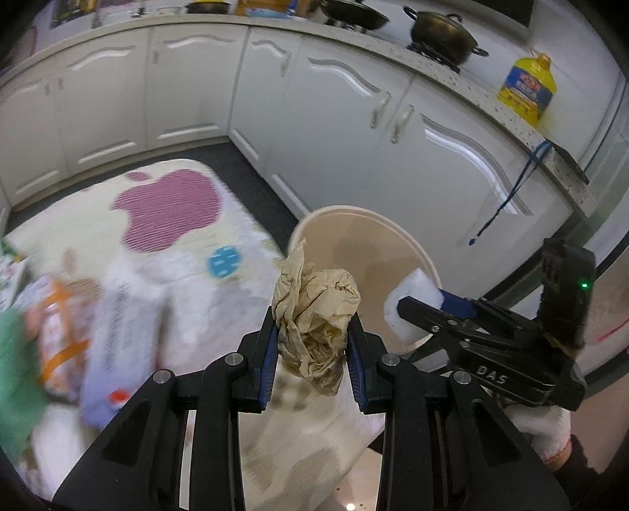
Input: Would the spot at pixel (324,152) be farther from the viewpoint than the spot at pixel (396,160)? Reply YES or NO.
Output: YES
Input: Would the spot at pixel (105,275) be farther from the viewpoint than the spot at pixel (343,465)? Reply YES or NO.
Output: YES
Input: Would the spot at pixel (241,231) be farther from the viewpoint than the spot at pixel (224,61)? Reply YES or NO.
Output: NO
